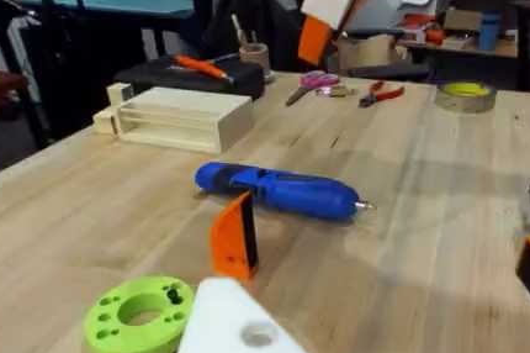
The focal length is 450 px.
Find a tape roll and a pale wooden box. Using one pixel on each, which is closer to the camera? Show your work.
Tape roll: at (467, 96), depth ≈ 78.1 cm
Pale wooden box: at (190, 120), depth ≈ 66.1 cm
Compare the depths: 66.1 < 78.1
Closer: pale wooden box
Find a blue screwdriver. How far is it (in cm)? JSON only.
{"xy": [311, 195], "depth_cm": 49.0}
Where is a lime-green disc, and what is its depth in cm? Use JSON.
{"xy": [127, 343], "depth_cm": 33.9}
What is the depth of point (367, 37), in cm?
154.7
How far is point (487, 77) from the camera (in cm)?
203.7
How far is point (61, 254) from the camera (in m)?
0.465
